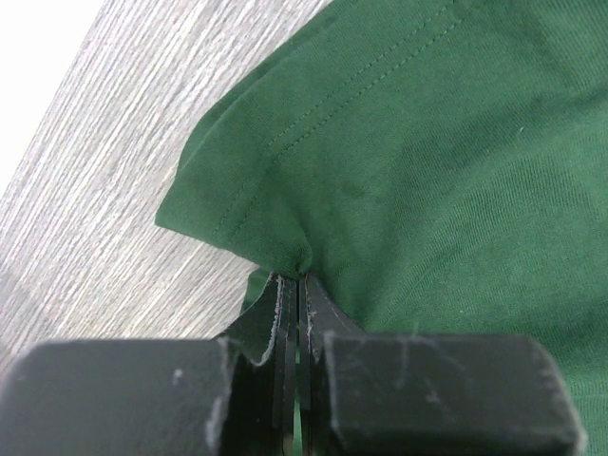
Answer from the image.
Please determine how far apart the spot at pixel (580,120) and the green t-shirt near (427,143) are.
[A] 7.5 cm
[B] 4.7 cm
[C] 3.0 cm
[B]

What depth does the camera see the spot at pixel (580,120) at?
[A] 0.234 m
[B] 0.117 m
[B]

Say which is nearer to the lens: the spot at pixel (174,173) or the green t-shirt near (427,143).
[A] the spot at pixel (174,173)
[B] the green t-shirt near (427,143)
[B]

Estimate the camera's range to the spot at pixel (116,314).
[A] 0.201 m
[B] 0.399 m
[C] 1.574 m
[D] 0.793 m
[A]

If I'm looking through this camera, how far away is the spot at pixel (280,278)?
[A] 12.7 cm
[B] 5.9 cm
[A]

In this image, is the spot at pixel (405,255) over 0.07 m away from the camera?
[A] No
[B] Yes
[B]

